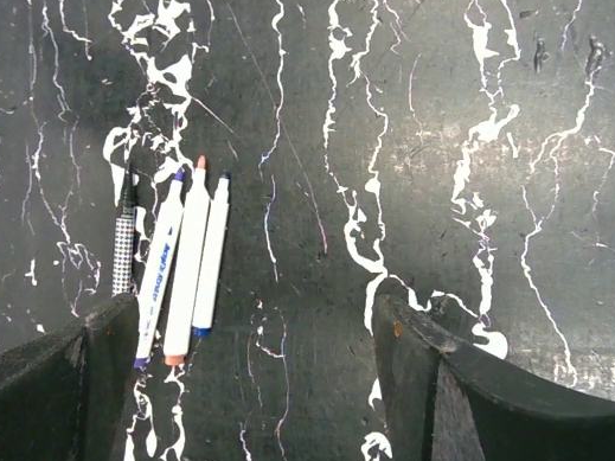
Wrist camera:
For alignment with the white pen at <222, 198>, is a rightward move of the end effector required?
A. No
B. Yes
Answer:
A
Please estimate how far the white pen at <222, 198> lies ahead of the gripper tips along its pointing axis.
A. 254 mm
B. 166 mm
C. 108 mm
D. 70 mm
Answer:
C
